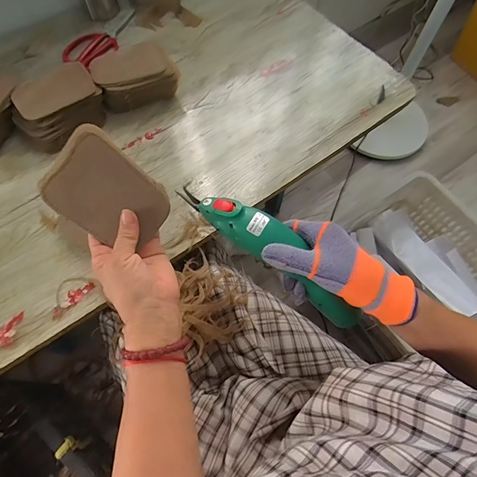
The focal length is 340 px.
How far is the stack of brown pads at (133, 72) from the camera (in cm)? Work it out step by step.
Opposite edges: (95, 84), (171, 60)
Real span across the line of sight ≈ 14.0 cm
Apparent span = √((171 − 95)² + (84 − 60)²) = 80 px
Depth = focal length × real span ÷ apparent span = 340 × 14.0 ÷ 80 = 59.5 cm
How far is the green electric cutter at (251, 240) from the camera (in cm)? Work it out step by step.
Opposite edges: (183, 186), (357, 324)
Real span across the line of sight ≈ 23.7 cm
Apparent span = √((357 − 183)² + (324 − 186)²) = 222 px
Depth = focal length × real span ÷ apparent span = 340 × 23.7 ÷ 222 = 36.3 cm
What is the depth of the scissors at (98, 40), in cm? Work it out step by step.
Opposite edges: (61, 59), (134, 14)
Real span across the line of sight ≈ 17.2 cm
Apparent span = √((134 − 61)² + (59 − 14)²) = 86 px
Depth = focal length × real span ÷ apparent span = 340 × 17.2 ÷ 86 = 68.0 cm
